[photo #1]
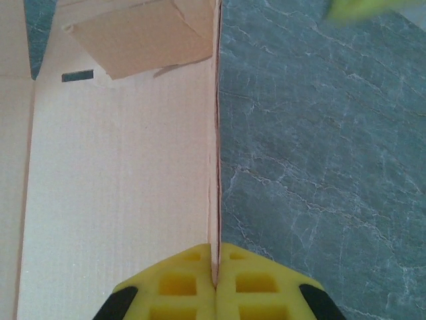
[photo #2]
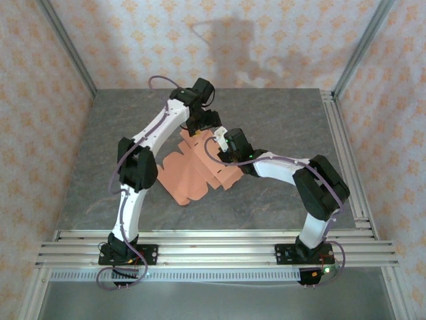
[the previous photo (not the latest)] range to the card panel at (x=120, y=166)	165 mm
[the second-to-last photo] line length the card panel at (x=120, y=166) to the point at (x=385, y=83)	274 mm
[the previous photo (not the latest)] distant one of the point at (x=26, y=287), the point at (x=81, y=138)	the point at (x=81, y=138)
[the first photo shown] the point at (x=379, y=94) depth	261 mm
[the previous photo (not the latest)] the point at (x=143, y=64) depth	175 mm
